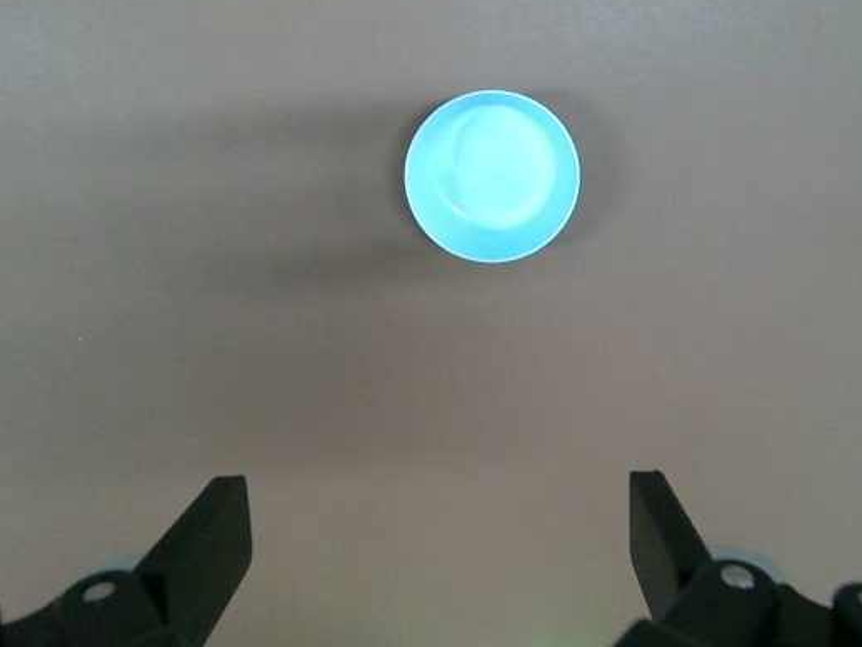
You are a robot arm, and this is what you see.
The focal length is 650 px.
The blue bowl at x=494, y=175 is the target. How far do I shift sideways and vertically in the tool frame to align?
23 mm right; 77 mm up
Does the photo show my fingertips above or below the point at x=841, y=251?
below
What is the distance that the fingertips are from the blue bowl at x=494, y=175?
about 342 mm
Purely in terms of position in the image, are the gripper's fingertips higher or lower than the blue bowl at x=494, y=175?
lower
